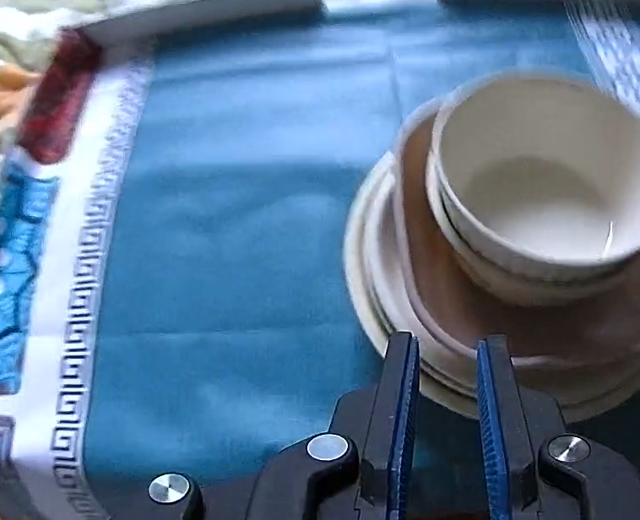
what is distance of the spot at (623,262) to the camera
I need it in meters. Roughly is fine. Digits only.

0.18

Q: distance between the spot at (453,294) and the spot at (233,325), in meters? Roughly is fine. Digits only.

0.15

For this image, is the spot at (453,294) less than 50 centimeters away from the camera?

Yes.

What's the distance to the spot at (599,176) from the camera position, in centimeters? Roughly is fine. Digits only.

24

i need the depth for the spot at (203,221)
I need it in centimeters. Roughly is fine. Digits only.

36

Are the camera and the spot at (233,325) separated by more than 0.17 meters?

Yes.

